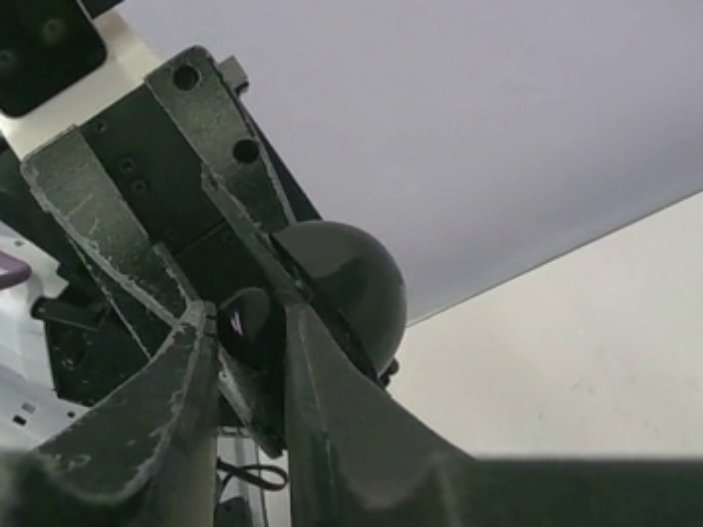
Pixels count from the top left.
| the surface at <312, 168> rearward offset from the surface at <320, 456> | 65 centimeters |
